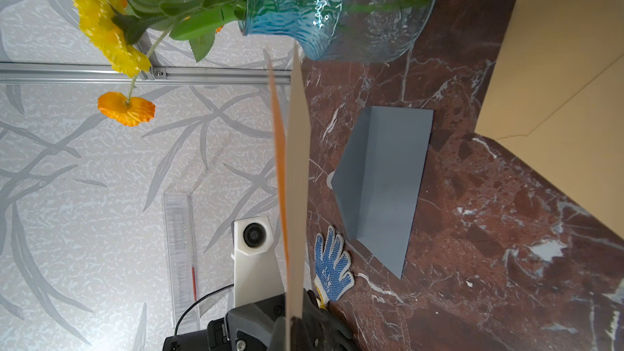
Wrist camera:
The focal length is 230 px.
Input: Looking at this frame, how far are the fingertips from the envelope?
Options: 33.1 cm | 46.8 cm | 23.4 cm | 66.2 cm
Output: 23.4 cm
